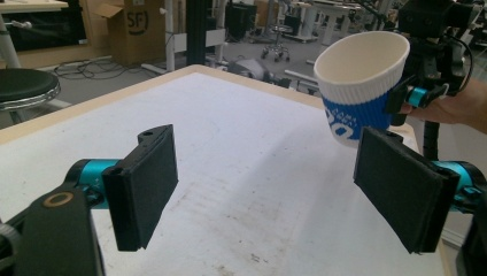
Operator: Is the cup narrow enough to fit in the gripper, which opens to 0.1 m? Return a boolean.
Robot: true
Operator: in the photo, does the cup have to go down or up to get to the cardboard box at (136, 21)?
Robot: up
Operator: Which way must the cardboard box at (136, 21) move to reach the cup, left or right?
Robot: right
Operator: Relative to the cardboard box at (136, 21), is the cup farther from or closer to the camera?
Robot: closer
